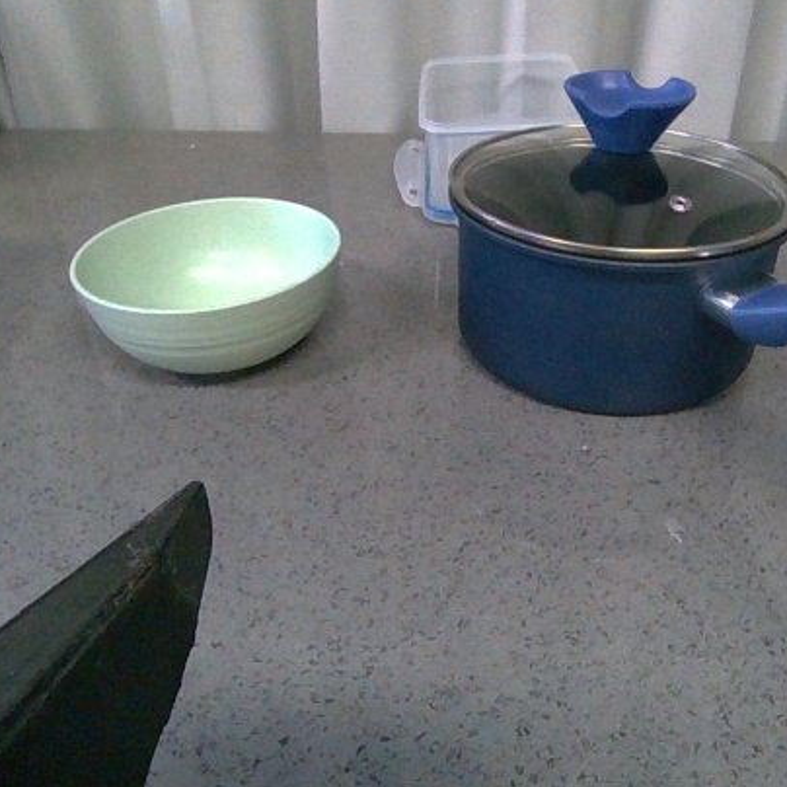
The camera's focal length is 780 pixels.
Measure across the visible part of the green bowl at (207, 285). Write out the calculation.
Real size ≈ 11.7 cm
Opposite edges: (82, 302), (333, 271)
Apparent size = sqrt((333 - 82)^2 + (302 - 271)^2) = 253 px
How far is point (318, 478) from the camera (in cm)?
33.4
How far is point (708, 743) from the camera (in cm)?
23.2
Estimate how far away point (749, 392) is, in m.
0.39
